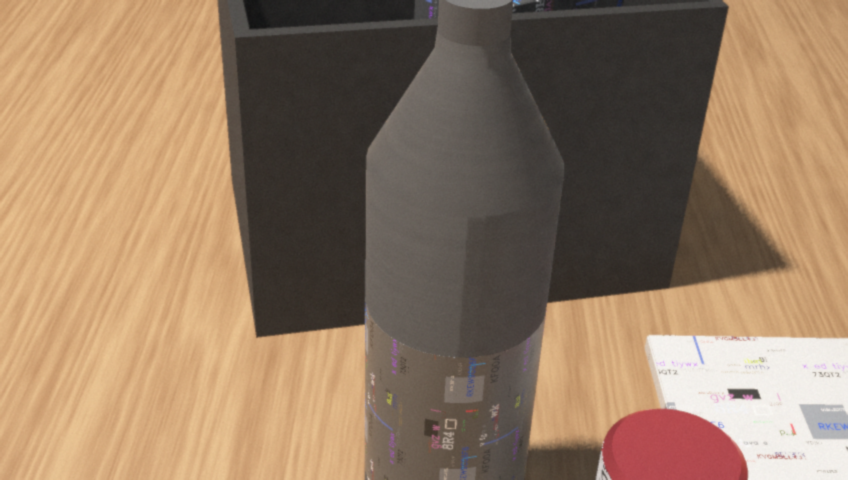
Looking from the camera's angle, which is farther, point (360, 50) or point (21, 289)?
point (21, 289)

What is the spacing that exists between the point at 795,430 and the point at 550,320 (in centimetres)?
17.9

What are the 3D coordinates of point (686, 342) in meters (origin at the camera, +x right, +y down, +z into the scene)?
(0.176, 0.069, 0.727)

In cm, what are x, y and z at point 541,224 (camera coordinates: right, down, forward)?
(5.1, -0.7, 46.7)

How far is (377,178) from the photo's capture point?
465mm

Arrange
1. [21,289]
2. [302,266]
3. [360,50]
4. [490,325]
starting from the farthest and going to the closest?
[21,289] > [302,266] > [360,50] > [490,325]

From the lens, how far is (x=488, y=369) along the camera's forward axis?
19.64 inches

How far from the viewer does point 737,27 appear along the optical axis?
1173 millimetres

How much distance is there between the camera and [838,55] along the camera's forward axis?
1.125 m

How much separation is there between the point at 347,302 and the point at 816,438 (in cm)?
30.9

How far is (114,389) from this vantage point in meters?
0.687

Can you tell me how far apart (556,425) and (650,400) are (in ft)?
0.222

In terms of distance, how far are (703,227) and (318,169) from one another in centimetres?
34.6

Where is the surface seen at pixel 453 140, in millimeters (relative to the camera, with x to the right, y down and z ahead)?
(12, -41, 443)

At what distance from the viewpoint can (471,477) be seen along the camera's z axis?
54.0 cm

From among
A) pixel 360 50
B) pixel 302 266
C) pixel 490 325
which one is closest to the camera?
pixel 490 325

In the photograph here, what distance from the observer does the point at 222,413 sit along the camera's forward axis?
2.209ft

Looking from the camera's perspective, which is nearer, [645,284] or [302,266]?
[302,266]

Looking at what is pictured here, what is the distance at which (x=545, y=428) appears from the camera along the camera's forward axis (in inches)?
26.49

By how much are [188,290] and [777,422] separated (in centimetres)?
40.6

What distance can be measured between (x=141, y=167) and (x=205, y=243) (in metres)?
0.126

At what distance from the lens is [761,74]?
108.3 centimetres

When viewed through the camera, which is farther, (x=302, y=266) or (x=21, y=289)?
(x=21, y=289)
